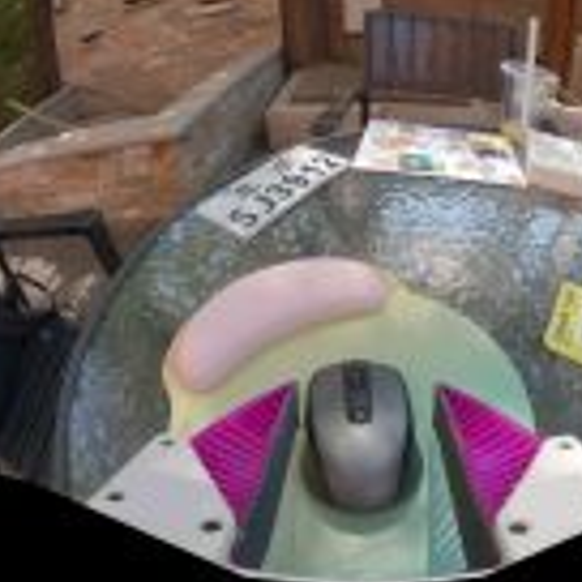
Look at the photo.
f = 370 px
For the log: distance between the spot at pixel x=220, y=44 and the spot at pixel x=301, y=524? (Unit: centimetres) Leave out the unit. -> 335.6
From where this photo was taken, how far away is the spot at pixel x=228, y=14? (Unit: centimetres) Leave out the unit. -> 244.0
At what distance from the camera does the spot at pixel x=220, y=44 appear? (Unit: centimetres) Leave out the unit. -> 264.7
